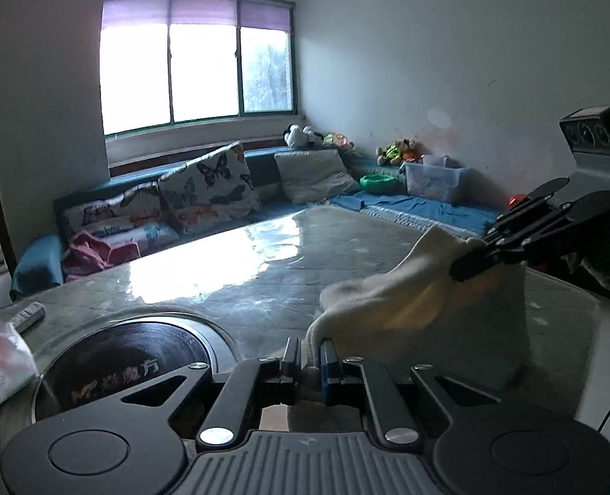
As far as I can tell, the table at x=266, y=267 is 20.5 in from the camera.
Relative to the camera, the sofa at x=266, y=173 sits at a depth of 89.5 in.
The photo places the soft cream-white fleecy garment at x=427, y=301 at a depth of 8.6 in.
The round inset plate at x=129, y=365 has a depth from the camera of 12.0 in.
